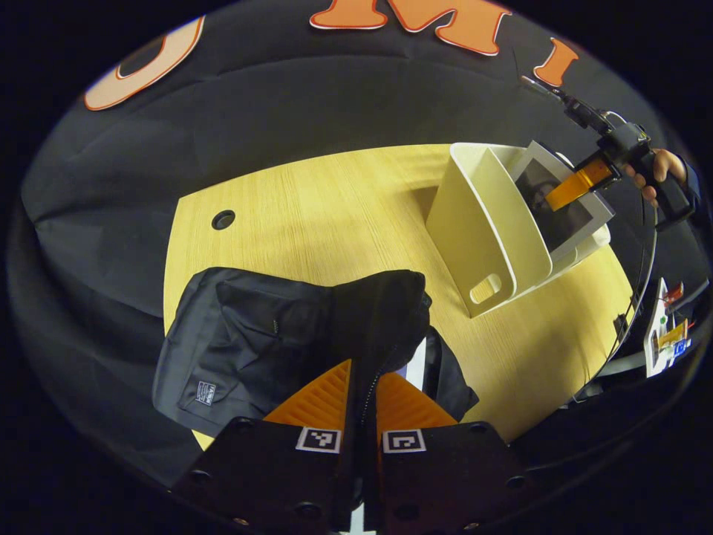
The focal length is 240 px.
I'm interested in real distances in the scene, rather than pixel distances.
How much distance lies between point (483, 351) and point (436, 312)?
0.396 ft

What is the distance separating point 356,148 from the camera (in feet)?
1.75

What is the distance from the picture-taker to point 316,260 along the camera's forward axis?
1.406ft

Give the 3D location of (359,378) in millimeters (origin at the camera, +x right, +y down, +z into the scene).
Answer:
(1, 66, 113)

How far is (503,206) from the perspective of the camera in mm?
323

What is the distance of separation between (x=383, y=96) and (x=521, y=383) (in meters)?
0.69

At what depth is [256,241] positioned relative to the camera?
1.478ft

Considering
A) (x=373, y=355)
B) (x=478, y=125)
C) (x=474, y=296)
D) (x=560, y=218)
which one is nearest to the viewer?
(x=373, y=355)

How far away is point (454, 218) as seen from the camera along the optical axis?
13.65 inches

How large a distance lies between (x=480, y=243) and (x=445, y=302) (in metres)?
0.14

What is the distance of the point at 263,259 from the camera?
43.1cm

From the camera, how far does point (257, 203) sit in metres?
0.50

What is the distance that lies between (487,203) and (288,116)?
1.396 feet

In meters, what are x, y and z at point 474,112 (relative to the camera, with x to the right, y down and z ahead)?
(0.300, -0.453, 0.426)

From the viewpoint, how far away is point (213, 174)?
1.535 feet

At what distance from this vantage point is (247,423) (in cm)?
6.1

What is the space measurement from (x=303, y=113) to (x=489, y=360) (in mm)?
633

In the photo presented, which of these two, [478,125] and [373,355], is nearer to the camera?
[373,355]

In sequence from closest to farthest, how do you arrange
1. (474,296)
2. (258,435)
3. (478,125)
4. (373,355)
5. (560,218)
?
(258,435) → (373,355) → (560,218) → (474,296) → (478,125)

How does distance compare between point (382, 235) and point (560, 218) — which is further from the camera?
point (382, 235)

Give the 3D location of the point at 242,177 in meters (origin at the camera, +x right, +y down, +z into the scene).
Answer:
(-0.301, -0.271, 0.534)

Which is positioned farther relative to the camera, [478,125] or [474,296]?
[478,125]

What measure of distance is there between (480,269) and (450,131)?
0.46 metres
